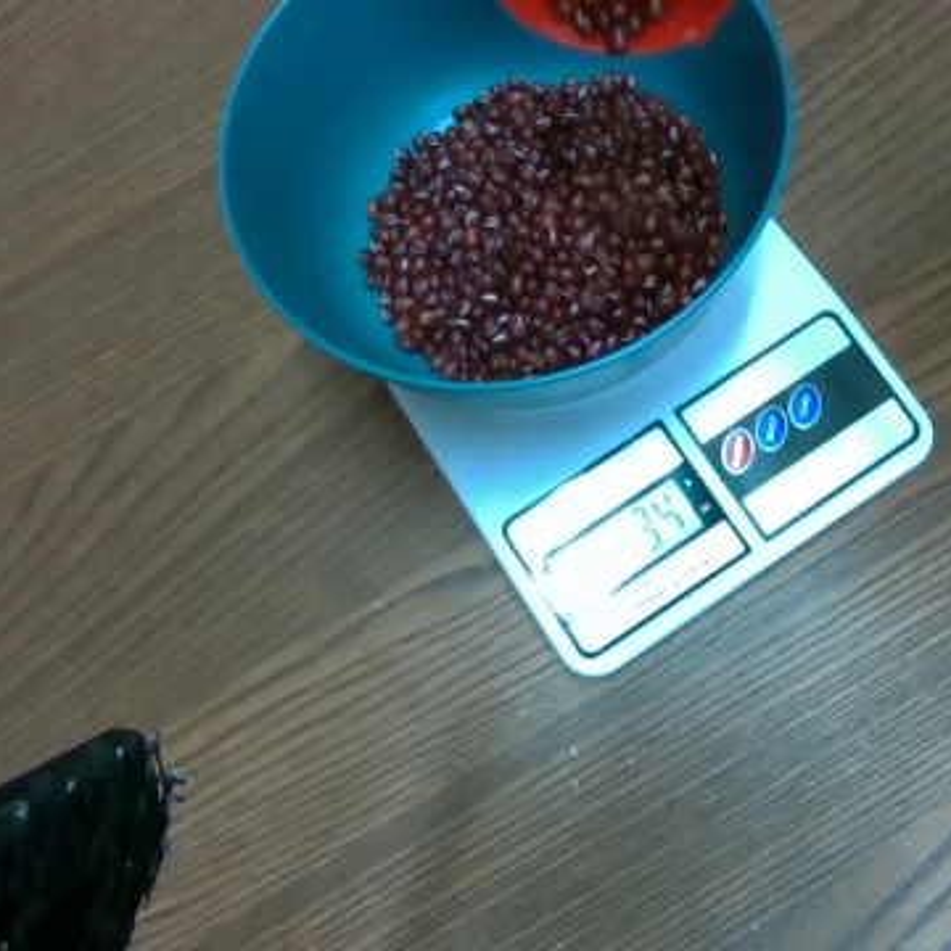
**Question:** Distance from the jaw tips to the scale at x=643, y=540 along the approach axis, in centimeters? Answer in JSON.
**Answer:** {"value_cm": 18.6}

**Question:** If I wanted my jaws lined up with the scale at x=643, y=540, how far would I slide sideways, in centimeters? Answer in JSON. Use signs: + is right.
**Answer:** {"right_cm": 2.1}

